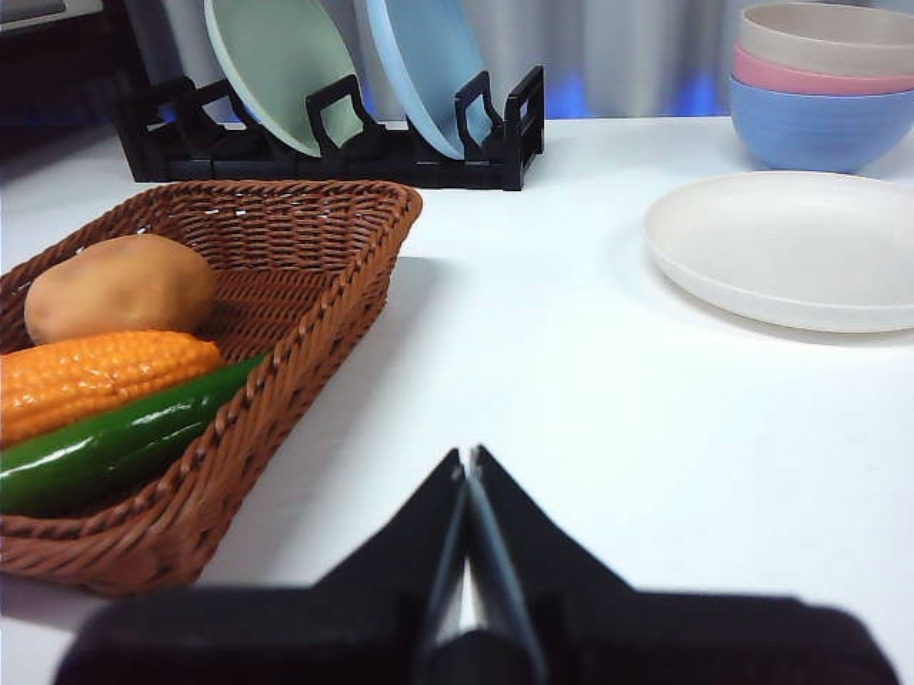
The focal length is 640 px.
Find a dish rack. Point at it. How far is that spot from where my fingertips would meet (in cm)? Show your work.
Where the fingertips would meet: pixel (467, 464), depth ~ 13.4 cm
Dish rack: pixel (173, 141), depth ~ 64.4 cm
Ahead = object depth - fingertip depth = 64.4 - 13.4 = 51.0 cm
Right of the fingertips ~ -29.3 cm
Down from the fingertips ~ -22.4 cm
Total distance = sqrt(ahead**2 + right**2 + down**2) = sqrt(51.0**2 + (-29.3)**2 + (-22.4)**2) = 62.9 cm
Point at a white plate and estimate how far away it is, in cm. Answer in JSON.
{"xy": [789, 249], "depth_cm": 41.3}
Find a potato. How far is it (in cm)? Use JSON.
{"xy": [144, 281], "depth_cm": 30.6}
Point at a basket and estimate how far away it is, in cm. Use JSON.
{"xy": [300, 253], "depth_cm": 41.3}
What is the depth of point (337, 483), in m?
0.276
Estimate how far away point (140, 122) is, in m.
0.622
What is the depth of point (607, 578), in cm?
8.3
